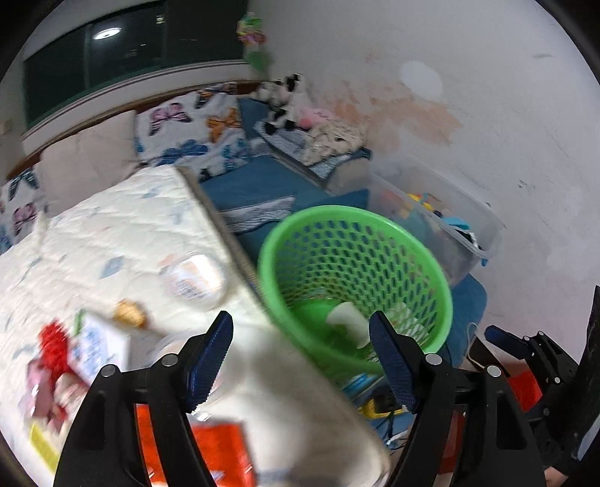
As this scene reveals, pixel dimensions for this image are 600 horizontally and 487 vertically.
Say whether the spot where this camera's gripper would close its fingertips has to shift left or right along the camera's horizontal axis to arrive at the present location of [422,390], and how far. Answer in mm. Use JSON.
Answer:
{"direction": "right", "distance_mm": 42}

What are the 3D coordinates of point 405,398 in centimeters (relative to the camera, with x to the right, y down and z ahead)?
(3.8, 5.2, 6.5)

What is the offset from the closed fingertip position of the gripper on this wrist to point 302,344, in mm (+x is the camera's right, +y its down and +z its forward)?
(3, 50, 77)

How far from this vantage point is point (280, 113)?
1080 millimetres

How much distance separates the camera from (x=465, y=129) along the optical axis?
542 millimetres

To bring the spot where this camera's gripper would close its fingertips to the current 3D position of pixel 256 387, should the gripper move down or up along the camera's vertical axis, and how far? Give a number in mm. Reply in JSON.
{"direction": "down", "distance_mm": 83}

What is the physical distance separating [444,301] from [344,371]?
181 millimetres

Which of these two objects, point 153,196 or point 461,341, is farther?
point 461,341

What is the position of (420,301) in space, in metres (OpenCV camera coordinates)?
(0.194, 0.074, 0.329)

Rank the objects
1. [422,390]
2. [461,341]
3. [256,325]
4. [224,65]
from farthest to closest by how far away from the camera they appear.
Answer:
[224,65] → [461,341] → [256,325] → [422,390]

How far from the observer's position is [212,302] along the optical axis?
8.77 inches

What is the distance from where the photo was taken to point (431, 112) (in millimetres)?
621

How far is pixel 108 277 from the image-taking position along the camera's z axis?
23.9 centimetres

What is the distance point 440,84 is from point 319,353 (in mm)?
903

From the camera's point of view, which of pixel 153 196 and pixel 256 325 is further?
pixel 153 196

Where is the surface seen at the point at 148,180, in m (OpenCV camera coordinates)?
(-0.337, -0.166, 0.419)

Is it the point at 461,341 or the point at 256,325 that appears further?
the point at 461,341

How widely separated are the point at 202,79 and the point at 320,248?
183.2 cm

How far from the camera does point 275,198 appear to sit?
0.928 meters

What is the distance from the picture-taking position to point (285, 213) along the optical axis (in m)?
0.825

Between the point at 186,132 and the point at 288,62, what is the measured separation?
0.801 m

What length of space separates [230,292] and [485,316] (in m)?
0.992

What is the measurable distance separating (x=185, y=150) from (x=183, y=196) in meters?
0.732

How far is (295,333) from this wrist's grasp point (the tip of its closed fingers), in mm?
90

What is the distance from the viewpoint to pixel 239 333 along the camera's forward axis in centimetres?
21.5

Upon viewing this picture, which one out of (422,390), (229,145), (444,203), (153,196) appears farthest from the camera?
(229,145)

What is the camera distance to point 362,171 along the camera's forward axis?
95.2cm
